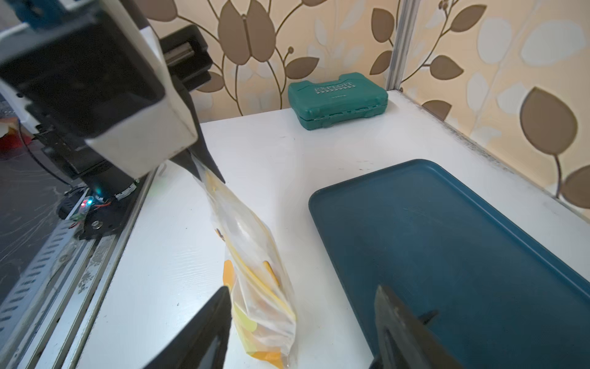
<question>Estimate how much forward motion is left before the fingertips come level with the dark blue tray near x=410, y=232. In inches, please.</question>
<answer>Approx. 7.1 inches</answer>
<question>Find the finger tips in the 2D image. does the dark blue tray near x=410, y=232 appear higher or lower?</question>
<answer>Higher</answer>
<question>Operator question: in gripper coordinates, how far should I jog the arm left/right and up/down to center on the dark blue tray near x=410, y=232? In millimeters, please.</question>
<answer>Right by 162 millimeters, then down by 112 millimeters</answer>
